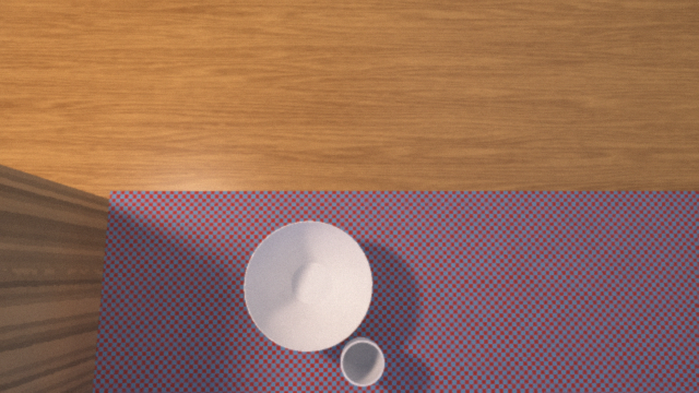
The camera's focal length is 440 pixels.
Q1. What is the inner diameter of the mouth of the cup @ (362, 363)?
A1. 71 mm

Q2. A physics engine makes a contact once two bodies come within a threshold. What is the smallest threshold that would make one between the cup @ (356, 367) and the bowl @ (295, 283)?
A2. 15 mm

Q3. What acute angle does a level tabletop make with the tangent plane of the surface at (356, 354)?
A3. 0°

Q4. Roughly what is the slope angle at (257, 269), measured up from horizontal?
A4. 60°

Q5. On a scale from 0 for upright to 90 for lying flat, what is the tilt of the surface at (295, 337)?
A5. 31°

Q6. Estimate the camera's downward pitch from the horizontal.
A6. 80°

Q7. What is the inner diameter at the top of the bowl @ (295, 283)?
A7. 229 mm

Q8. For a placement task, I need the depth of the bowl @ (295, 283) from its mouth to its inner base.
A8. 104 mm

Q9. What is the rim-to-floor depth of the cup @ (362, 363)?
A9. 95 mm

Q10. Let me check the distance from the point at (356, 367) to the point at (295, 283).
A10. 204 mm

